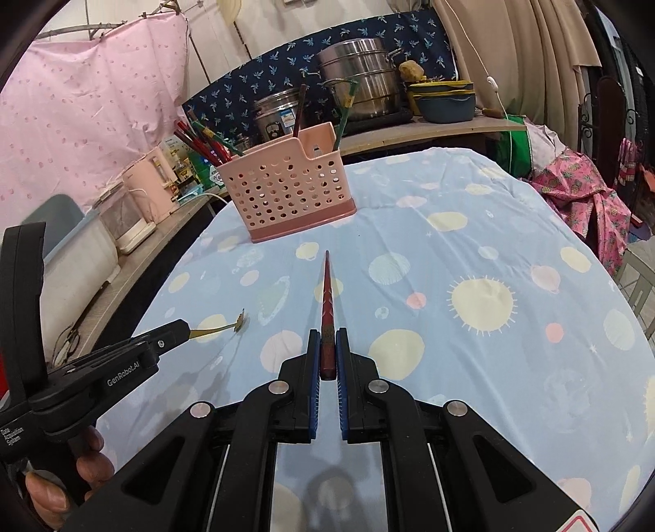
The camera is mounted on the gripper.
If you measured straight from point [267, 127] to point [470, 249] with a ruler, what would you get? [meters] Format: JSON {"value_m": 0.953}
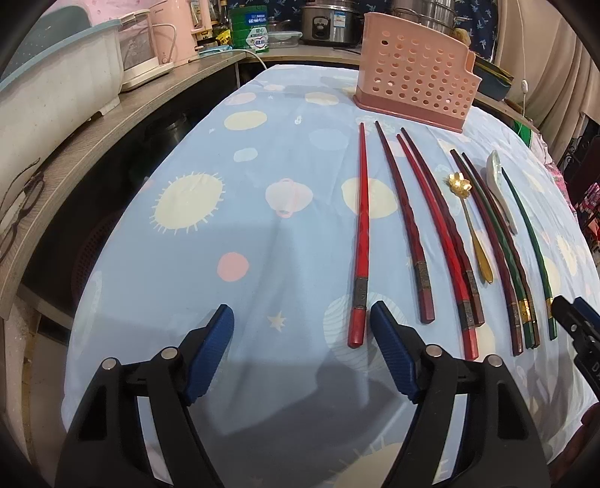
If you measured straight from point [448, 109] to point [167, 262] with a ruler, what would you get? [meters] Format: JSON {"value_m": 0.388}
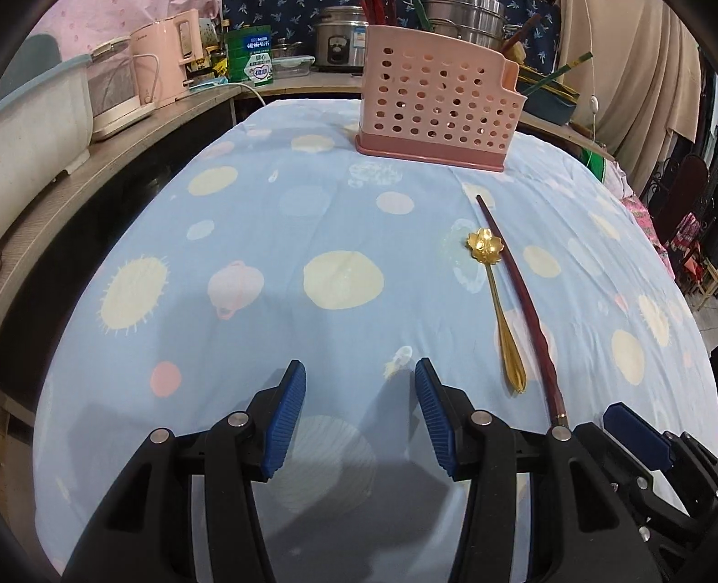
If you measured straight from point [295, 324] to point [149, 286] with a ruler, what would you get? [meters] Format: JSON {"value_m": 0.109}
